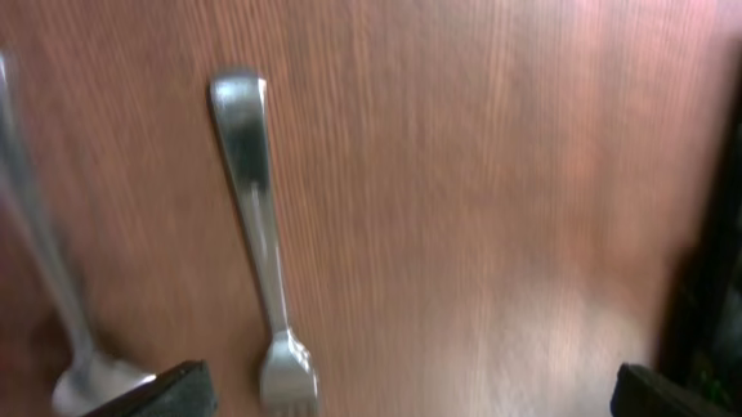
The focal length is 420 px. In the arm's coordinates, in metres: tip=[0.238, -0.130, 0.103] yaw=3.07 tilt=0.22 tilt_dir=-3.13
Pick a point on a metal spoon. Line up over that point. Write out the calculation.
Metal spoon: at (98, 377)
Where the gripper would land: (357, 214)
Error right in the picture ≈ -0.125 m
Error up in the picture ≈ -0.072 m
Picture right, in the arm's axes = (cos(yaw), sin(yaw)) = (cos(3.07), sin(3.07)) = (-0.997, 0.072)
Picture up, in the arm's axes = (-sin(yaw), cos(yaw)) = (-0.072, -0.997)
Move = error right × picture right + error up × picture up = -0.125 × (-0.997, 0.072) + (-0.072) × (-0.072, -0.997) = (0.130, 0.063) m
New position = tip + move = (0.238, -0.130) + (0.130, 0.063) = (0.368, -0.067) m
Length of the move = √(0.130² + 0.063²) = 0.144 m
Lined up before moving (within 0.02 m)? 0.144 ≥ 0.02, so no
